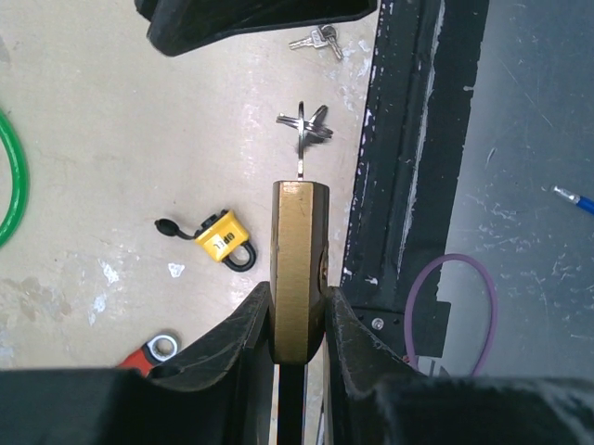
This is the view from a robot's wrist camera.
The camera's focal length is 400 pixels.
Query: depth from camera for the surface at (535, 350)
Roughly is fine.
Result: 0.45 m
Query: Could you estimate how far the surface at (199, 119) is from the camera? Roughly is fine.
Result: 0.42 m
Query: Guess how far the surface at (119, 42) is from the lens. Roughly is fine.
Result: 0.41 m
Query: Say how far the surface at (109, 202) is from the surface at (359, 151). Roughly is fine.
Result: 0.27 m
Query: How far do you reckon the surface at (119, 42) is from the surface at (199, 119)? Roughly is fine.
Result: 0.11 m
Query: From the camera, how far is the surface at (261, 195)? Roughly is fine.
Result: 0.43 m
